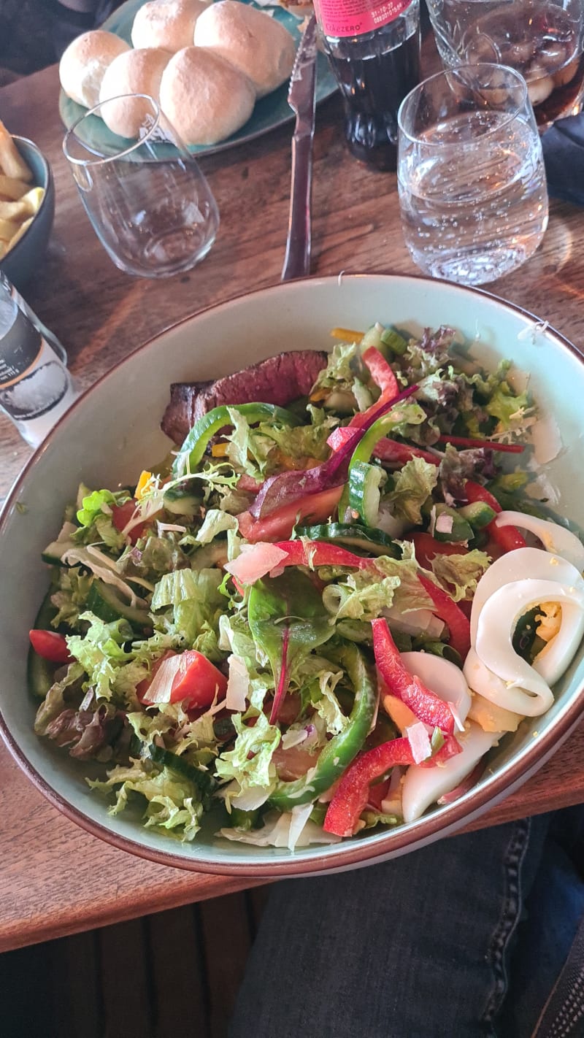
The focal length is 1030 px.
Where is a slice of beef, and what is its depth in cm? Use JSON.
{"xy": [244, 389], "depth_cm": 51.1}
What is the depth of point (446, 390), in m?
0.469
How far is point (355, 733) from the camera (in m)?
0.395
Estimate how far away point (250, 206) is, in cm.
64.1
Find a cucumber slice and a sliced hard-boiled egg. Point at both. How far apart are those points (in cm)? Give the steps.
Cucumber slice: pixel (352, 538), depth ~ 42.7 cm
Sliced hard-boiled egg: pixel (444, 774), depth ~ 38.4 cm
Gap in the image plane ~ 9.2 cm
Depth gap = 42.7 - 38.4 = 4.3 cm
Distance = sqrt(gap in the image plane**2 + depth gap**2) = sqrt(9.2**2 + 4.3**2) = 10.2 cm
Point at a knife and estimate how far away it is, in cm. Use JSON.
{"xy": [302, 154], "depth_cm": 59.9}
